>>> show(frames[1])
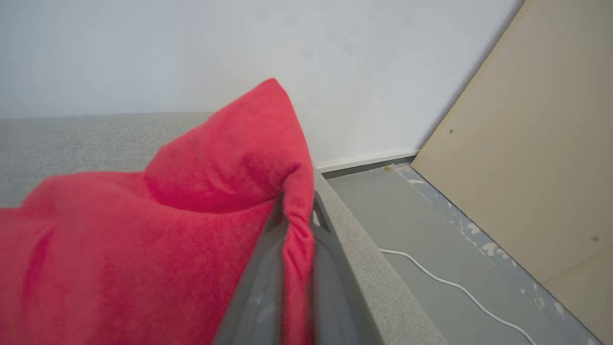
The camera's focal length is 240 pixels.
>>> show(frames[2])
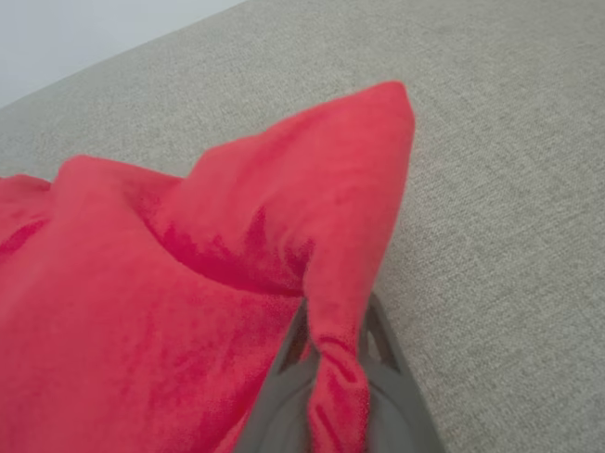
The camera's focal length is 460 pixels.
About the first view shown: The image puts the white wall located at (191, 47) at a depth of 34.7 centimetres.
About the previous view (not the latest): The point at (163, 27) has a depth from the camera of 31.4 centimetres.
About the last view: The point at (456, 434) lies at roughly 10.9 centimetres from the camera.
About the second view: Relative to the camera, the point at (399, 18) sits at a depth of 28.1 centimetres.
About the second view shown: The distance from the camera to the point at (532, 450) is 10.0 centimetres.
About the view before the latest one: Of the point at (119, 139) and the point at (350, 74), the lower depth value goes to the point at (119, 139).
